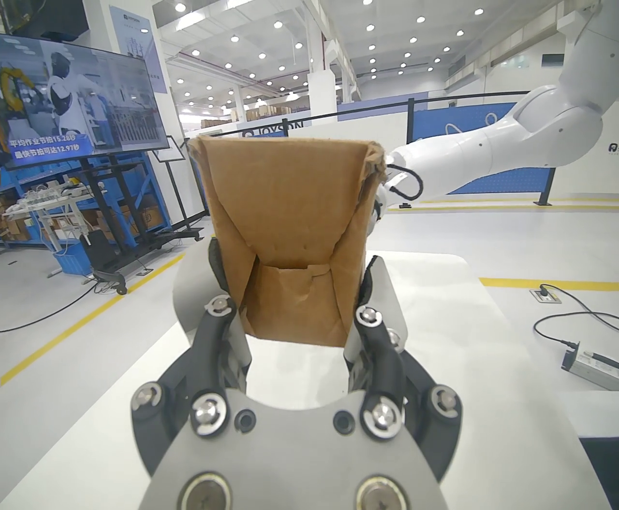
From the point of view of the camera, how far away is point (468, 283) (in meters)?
0.482

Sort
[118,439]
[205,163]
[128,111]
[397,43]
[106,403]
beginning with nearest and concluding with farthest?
[205,163]
[118,439]
[106,403]
[128,111]
[397,43]

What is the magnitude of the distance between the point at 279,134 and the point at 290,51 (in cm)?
337.8

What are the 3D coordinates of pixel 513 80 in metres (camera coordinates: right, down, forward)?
(4.209, -3.464, 4.007)

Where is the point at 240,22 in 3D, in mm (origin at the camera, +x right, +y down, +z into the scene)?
(-866, -3703, 3371)

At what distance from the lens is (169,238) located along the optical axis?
2.516m

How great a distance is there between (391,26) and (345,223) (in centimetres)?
688.5

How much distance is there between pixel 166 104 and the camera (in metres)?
2.843

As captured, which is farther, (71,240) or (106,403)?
(71,240)

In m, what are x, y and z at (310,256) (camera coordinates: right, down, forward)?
(0.007, -0.001, 0.105)

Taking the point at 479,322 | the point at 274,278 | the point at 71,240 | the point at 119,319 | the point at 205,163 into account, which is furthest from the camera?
the point at 71,240

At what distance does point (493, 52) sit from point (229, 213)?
7.236 meters

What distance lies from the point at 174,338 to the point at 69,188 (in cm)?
252.9

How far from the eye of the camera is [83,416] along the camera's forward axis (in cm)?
28.8

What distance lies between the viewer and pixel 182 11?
303.2 centimetres

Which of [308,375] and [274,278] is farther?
[308,375]

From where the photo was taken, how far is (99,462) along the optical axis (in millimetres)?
235

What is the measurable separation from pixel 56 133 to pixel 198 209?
211.6cm

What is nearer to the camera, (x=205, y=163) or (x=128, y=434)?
(x=205, y=163)

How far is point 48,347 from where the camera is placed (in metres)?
1.324

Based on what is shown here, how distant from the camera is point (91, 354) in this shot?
1.242 m

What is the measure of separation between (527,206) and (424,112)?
148.0cm

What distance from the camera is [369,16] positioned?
419.1 cm
